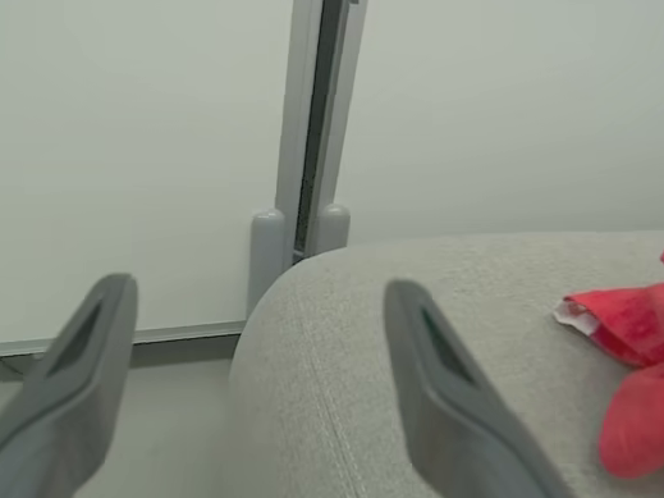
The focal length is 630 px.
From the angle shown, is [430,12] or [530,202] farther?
[530,202]

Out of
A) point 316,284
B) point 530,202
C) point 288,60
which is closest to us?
point 316,284

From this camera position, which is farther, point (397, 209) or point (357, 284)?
point (397, 209)

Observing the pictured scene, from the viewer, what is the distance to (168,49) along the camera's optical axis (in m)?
0.58

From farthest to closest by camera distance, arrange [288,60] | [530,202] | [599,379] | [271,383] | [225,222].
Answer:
[530,202]
[225,222]
[288,60]
[271,383]
[599,379]

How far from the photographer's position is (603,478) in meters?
0.28

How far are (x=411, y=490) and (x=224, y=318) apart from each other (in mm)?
522

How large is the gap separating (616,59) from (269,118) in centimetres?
40.4

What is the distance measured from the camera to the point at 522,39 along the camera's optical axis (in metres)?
0.69

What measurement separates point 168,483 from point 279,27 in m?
0.49

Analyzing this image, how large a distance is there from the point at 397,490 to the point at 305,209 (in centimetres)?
48.7

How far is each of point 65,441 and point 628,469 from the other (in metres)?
0.26

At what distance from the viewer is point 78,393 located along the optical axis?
0.248 feet

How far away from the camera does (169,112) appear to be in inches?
24.05

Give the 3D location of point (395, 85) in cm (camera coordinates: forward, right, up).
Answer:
(67.7, 6.6, 17.3)

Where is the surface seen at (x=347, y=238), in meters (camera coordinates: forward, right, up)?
(0.768, 0.016, 0.012)

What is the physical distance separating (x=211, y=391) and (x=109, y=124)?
364mm

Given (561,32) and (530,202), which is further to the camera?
(530,202)

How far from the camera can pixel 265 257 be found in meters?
0.74

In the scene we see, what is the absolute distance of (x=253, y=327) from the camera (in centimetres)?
45.2

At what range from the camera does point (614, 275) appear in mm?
439

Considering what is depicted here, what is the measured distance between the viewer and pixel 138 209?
0.66 m

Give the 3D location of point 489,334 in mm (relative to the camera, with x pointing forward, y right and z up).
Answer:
(366, 88, -49)
